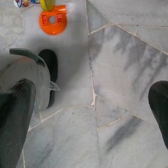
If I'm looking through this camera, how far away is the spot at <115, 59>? approx. 64.1 cm
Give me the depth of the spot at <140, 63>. approx. 65.0 cm
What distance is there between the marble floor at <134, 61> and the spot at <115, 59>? approx. 7.0 cm
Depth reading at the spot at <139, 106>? approx. 67.6 cm
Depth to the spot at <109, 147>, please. approx. 69.6 cm
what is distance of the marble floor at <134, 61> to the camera approx. 64.7 cm
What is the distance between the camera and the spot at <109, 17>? approx. 61.3 cm
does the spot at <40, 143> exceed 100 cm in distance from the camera no
